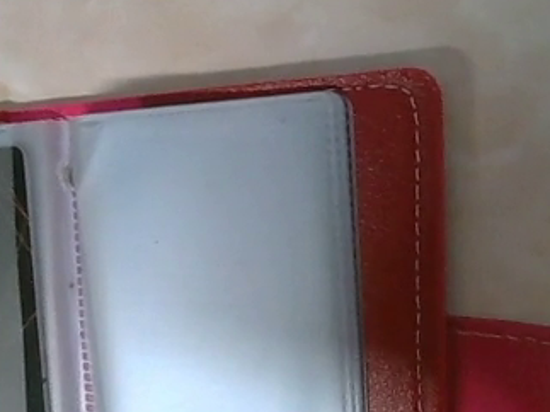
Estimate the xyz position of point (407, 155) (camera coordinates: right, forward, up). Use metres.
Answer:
(0.022, 0.116, 0.008)

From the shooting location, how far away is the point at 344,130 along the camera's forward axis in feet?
0.395

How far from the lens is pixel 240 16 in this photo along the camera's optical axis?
0.127 metres

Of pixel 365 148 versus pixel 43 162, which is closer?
pixel 365 148

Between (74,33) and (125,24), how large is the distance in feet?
0.047

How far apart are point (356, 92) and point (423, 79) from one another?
1.1 centimetres

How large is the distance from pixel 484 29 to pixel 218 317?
0.072 meters

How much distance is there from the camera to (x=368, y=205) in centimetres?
11.9

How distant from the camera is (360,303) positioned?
0.122 m

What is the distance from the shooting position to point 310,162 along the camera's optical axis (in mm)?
124

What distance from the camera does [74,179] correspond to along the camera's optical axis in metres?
0.150

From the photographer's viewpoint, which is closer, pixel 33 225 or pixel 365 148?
pixel 365 148

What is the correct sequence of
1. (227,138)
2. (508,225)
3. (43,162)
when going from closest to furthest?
(508,225)
(227,138)
(43,162)

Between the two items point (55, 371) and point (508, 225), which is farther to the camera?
point (55, 371)

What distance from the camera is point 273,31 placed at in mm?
125

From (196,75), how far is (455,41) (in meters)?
0.049

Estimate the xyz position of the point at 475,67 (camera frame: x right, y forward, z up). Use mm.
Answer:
(31, 110, 22)

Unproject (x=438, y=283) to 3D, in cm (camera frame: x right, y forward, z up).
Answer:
(2.7, 11.5, -1.3)

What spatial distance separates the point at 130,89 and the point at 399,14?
2.27 inches

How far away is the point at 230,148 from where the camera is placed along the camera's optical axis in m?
0.131

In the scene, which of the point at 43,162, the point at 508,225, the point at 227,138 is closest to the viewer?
the point at 508,225

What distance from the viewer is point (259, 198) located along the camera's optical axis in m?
0.129
